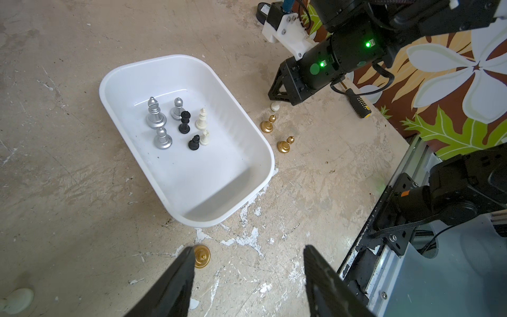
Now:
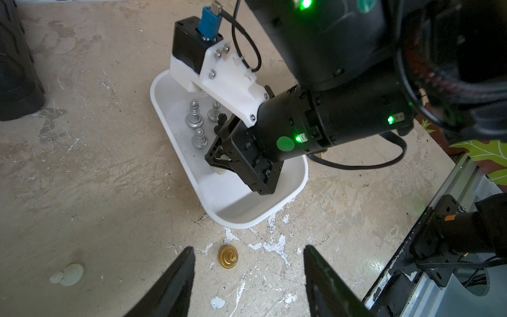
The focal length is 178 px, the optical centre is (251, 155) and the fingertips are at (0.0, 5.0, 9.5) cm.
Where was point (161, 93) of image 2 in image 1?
[114, 93]
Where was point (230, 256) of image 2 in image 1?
[200, 255]
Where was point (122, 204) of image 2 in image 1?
[77, 216]
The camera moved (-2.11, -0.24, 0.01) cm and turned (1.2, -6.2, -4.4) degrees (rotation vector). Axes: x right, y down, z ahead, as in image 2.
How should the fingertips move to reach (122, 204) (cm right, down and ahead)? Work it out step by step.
Same point in image 1: (77, 216)
Lens distortion: small
With the camera's turn undone = (77, 216) rotated by (-1.2, 6.2, 4.4) degrees = (106, 203)
Disparity in x = 106 − 122 = -16 px
Pixels from centre = 106 − 251 = -145 px
Depth = (focal length × move right − pixels from centre × move ahead) ÷ disparity = (178 × (-2.11) − (-145) × 0.01) ÷ (-16) = (-375.58 − (-1.45)) ÷ (-16) = -374.13 ÷ (-16) = 23.4 cm
Right of the camera ≈ -17.0 cm
Down from the camera ≈ 6.1 cm
Offset = (right, down, depth) − fingertips = (-17.0, 6.1, 23.4) − (0.0, 5.0, 9.5) = (-17.0, 1.1, 13.9) cm
Would closing now pinch that exact spot? no
